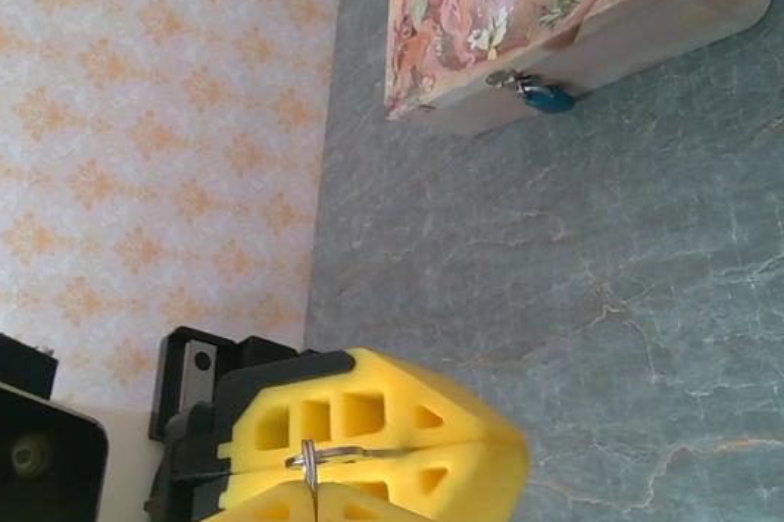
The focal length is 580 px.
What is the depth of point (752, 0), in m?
0.302
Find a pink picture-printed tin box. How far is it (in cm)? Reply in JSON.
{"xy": [534, 5], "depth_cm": 34.2}
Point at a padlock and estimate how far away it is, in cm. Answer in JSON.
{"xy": [547, 93], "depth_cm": 38.7}
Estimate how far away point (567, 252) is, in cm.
41.1
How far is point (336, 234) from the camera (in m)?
0.718
